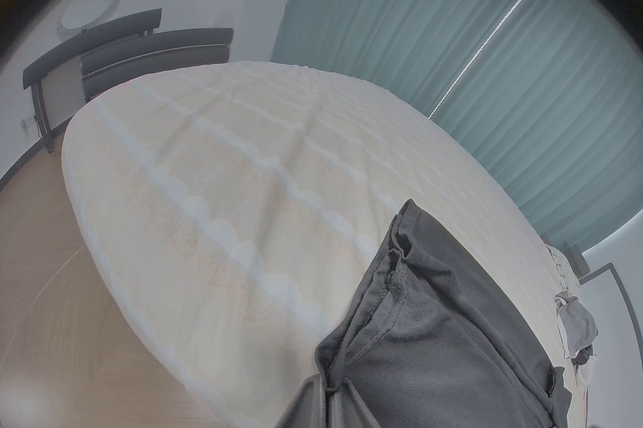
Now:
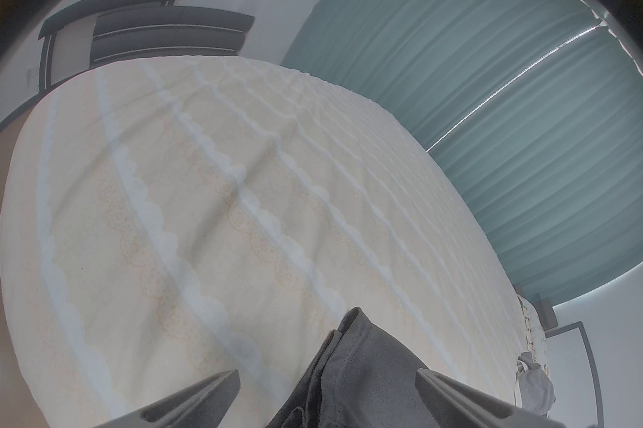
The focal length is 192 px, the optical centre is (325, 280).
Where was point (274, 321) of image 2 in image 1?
[355, 205]
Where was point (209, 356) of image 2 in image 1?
[318, 219]
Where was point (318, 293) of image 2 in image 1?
[378, 194]
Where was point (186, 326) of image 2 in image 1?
[298, 202]
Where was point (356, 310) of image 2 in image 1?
[409, 201]
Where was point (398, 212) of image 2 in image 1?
[417, 157]
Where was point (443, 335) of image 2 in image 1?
[478, 243]
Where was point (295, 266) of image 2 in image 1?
[357, 178]
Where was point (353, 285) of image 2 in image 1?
[399, 194]
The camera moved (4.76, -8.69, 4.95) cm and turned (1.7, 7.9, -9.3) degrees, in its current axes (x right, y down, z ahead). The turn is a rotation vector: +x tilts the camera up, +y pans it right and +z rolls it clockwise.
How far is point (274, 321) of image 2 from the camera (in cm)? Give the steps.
In image 1: (355, 205)
Lens distortion: small
Without the rotation = (355, 205) rotated by (-1.7, -7.9, 9.3) degrees = (339, 216)
Disparity in y = 216 - 321 = -105 px
Pixels from centre = 216 - 280 = -64 px
Depth = (focal length × move down - pixels from centre × move ahead) / disparity = (192 × (-8.69) - (-64) × 4.95) / (-105) = (-1668.48 - (-316.8)) / (-105) = -1351.68 / (-105) = 12.9 cm
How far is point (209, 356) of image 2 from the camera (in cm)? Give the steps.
In image 1: (318, 219)
Lens distortion: too large to triangulate
Depth ≈ 9.3 cm
